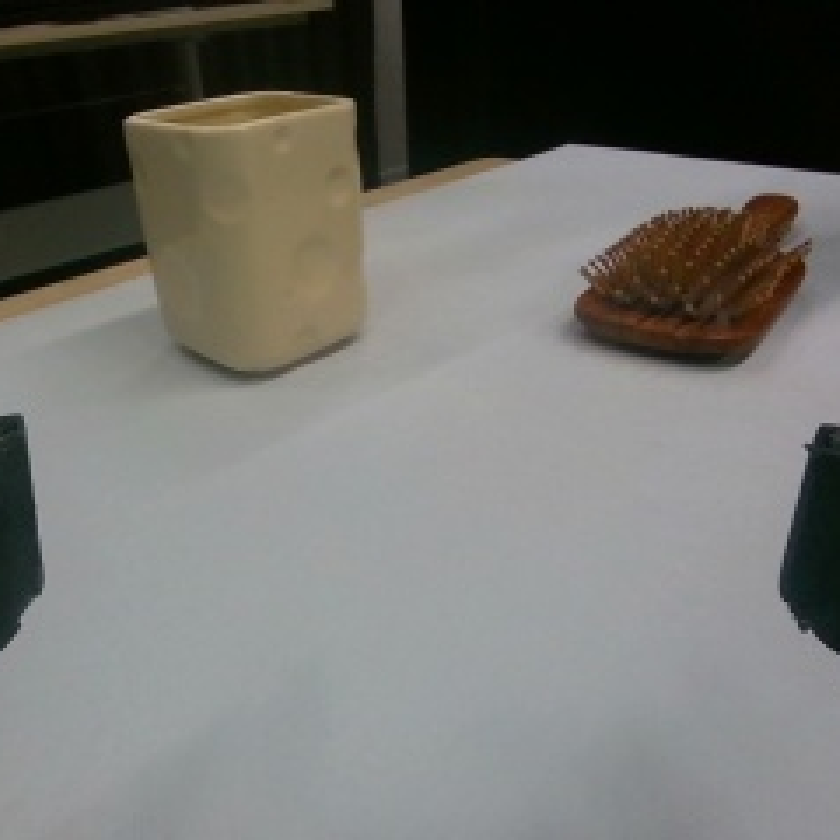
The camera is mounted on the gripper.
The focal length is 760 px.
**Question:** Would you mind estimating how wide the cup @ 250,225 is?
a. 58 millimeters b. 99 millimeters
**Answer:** b.

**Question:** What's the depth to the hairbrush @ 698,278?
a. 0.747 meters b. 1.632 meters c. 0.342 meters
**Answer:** c.

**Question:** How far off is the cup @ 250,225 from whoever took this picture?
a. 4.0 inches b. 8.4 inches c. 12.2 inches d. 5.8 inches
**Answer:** c.

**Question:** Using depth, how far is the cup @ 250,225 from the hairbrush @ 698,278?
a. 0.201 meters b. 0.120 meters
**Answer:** a.

